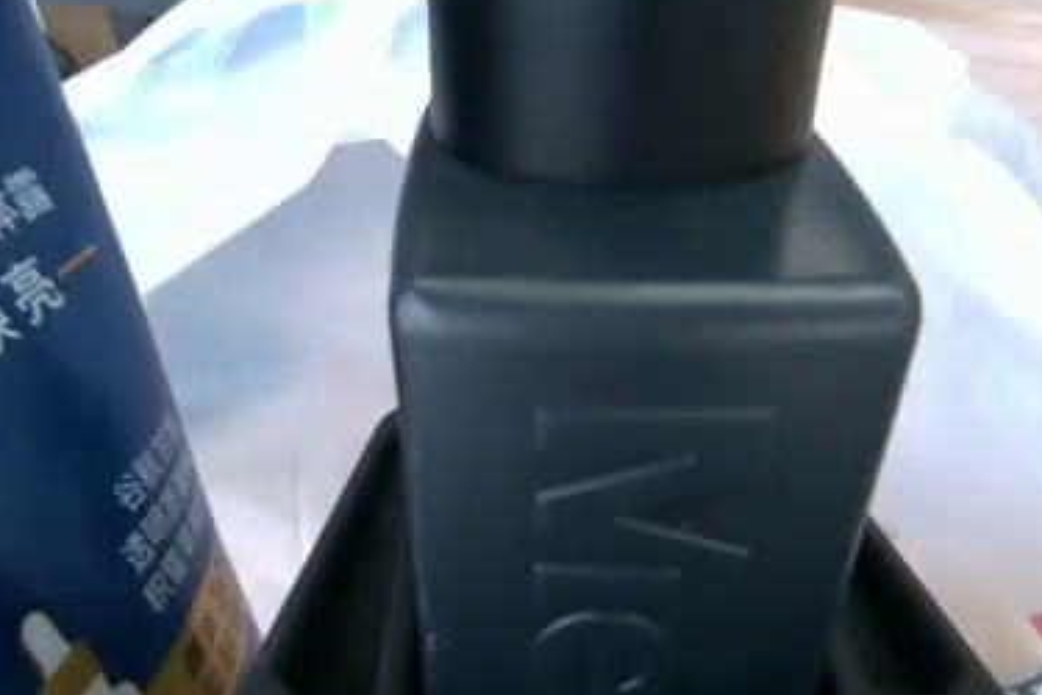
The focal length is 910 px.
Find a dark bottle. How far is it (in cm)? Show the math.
Position in the image: (657, 304)
Edge pixels: (404, 440), (885, 440)
Apparent size = 885 − 404 = 481 px
Real size ≈ 3.2 cm
Distance from the camera = focal length × real size / apparent size = 910 × 3.2 / 481 = 6.1 cm
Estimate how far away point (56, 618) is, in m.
0.102
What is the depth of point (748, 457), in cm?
6.1
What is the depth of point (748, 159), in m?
0.063
